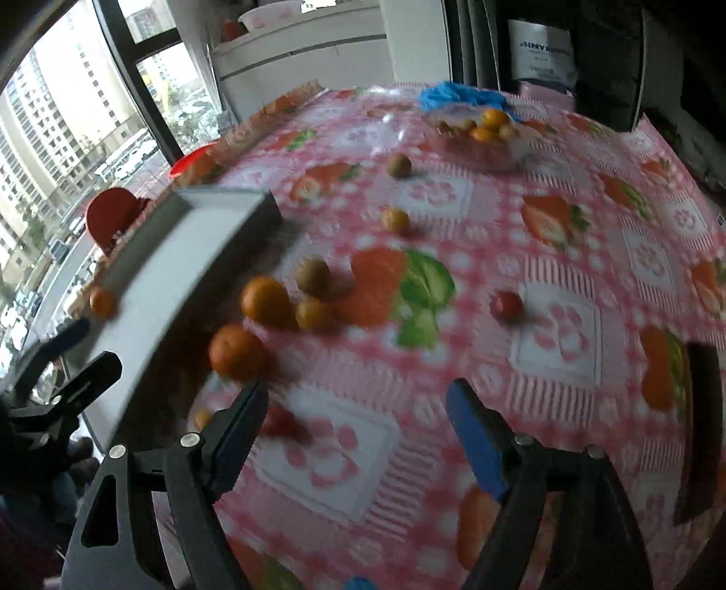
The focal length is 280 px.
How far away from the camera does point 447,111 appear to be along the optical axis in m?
0.275

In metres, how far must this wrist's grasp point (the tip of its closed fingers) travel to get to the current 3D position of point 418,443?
0.056

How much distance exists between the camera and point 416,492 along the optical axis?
0.131 meters

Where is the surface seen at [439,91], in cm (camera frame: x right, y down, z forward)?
(15.2, -39.5, 37.3)

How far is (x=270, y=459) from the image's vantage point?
0.509 feet

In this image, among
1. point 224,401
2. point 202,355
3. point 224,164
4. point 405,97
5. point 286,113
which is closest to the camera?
point 224,401

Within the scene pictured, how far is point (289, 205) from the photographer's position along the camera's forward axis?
28.6cm

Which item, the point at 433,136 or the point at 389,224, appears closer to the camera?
the point at 389,224

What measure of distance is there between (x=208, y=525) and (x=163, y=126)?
1945 mm

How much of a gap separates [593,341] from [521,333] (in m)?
0.063

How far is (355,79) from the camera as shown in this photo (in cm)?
108.6

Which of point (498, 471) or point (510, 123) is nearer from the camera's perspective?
point (498, 471)

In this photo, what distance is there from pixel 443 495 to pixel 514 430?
5.6 centimetres

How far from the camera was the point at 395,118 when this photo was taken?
0.373 metres

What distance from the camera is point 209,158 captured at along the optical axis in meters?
0.378

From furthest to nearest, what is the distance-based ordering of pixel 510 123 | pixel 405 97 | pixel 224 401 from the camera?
pixel 405 97
pixel 510 123
pixel 224 401

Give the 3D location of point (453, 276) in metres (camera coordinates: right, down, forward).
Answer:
(0.073, -0.026, 0.199)

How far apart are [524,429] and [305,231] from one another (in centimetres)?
24.2

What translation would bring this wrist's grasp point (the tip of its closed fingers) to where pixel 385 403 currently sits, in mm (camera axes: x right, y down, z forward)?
(16, 20, 33)

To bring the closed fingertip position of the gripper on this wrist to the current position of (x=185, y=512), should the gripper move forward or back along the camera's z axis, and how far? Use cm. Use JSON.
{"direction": "back", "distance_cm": 8.7}

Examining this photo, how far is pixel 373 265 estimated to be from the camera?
0.218 meters

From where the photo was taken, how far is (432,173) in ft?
0.890

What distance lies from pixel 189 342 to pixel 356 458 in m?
0.166

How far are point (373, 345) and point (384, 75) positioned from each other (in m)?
1.454

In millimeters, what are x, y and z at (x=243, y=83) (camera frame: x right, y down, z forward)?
(-705, -1424, 1212)

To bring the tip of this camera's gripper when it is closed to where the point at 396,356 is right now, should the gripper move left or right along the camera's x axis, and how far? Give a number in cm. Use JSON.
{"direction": "right", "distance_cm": 2.5}

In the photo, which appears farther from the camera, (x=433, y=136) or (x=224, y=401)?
(x=433, y=136)
